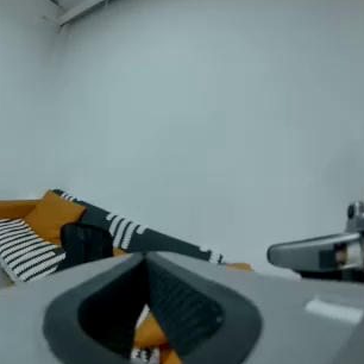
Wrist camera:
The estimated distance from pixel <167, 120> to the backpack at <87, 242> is 0.83 metres.
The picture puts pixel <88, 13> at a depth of 1.39 metres.
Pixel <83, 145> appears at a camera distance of 1.32 metres.
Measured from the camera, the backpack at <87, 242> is 0.61 metres away.
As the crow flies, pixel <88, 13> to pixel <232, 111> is 2.08 metres.
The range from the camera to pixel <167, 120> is 1.09 metres.
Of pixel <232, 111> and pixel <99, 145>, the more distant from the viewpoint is pixel <99, 145>.
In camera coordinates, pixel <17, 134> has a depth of 1.39 metres.
